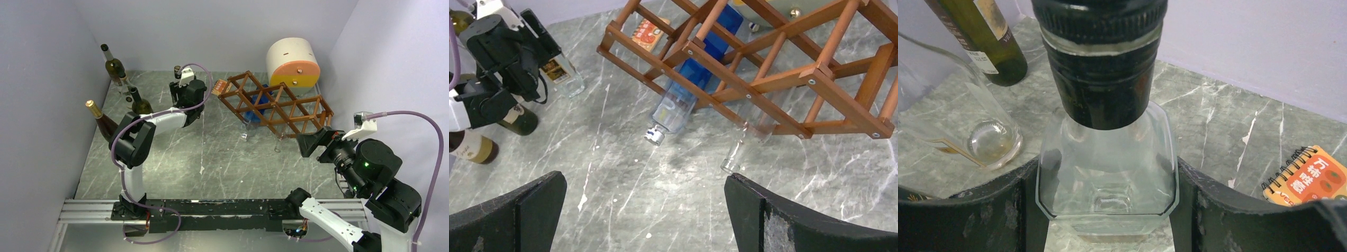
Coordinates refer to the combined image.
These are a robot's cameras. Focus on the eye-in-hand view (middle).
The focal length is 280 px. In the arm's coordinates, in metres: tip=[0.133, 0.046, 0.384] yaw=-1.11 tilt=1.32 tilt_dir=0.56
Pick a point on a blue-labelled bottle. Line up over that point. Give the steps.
Blue-labelled bottle: at (680, 95)
Where the gripper would land: (732, 244)
Error right in the image ≈ -0.055 m
Error up in the image ≈ 0.254 m
Image right, in the arm's axes = (cos(yaw), sin(yaw)) = (cos(-1.11), sin(-1.11)) = (0.445, -0.896)
Image up, in the arm's axes = (-sin(yaw), cos(yaw)) = (0.896, 0.445)
Move = error right × image right + error up × image up = -0.055 × (0.445, -0.896) + 0.254 × (0.896, 0.445) = (0.203, 0.162) m
Target = tip + move = (0.133, 0.046) + (0.203, 0.162) = (0.336, 0.208) m
Distance to move = √(0.203² + 0.162²) = 0.260 m
Lined up already (within 0.02 m)? 0.260 ≥ 0.02, so no
